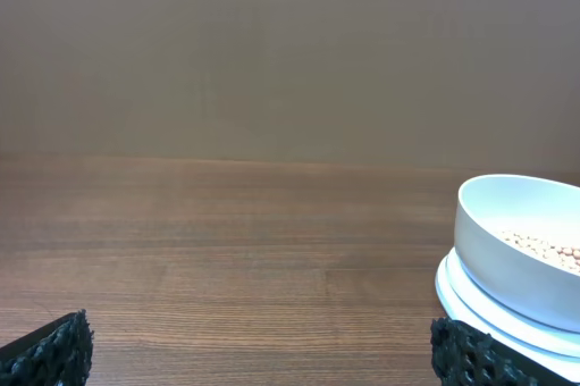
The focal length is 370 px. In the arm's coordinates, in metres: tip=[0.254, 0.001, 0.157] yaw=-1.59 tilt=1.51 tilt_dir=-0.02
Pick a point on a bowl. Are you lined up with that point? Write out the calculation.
Bowl: at (534, 206)
Where the gripper would land if lowered straight down: below the picture
Error right in the picture ≈ 0.265 m
Error up in the picture ≈ 0.248 m
Picture right, in the arm's axes = (cos(yaw), sin(yaw)) = (cos(-1.59), sin(-1.59)) = (-0.019, -1.000)
Picture up, in the arm's axes = (-sin(yaw), cos(yaw)) = (1.000, -0.019)
Move = error right * picture right + error up * picture up = 0.265 * (-0.019, -1.000) + 0.248 * (1.000, -0.019) = (0.243, -0.270) m
Goal = tip + move = (0.254, 0.001) + (0.243, -0.270) = (0.497, -0.269) m
Distance to move = sqrt(0.243^2 + (-0.270)^2) = 0.363 m
Lined up (within 0.02 m)? 0.363 >= 0.02, so no
